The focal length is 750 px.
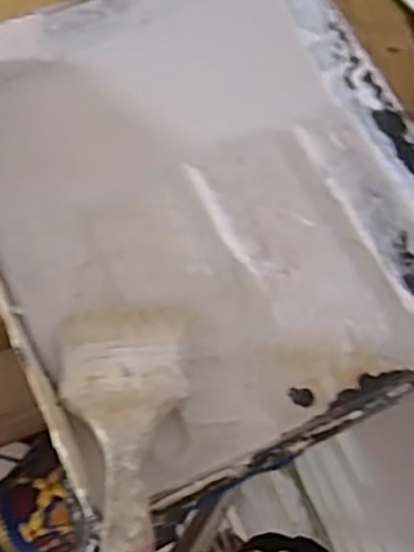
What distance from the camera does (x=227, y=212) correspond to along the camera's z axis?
0.518 metres

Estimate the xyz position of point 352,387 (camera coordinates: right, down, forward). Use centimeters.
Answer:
(9.0, 6.9, 46.8)

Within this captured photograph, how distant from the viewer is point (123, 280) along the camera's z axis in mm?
493

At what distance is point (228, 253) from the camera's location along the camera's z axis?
504 millimetres

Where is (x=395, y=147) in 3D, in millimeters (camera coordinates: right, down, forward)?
(131, -90, 526)

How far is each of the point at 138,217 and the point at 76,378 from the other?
0.131 m

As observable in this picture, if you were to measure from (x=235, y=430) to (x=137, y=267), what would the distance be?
0.125 m

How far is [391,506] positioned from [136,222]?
117.2cm

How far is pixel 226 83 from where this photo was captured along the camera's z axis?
22.07 inches

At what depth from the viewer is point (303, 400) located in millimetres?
464

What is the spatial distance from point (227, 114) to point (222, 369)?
0.642ft

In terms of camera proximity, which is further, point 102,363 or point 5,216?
point 5,216

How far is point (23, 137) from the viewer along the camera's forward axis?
0.543 meters

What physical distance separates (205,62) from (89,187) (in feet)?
0.433

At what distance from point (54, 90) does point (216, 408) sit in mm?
270

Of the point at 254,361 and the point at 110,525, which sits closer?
the point at 110,525

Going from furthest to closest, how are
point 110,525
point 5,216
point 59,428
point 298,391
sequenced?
point 5,216, point 298,391, point 59,428, point 110,525

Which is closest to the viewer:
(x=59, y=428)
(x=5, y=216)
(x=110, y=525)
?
(x=110, y=525)

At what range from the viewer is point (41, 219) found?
516mm

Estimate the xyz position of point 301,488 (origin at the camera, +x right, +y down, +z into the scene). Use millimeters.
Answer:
(307, 692, 2461)

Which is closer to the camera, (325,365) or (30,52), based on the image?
(325,365)

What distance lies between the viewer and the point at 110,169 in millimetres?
535

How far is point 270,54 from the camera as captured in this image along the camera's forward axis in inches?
22.49
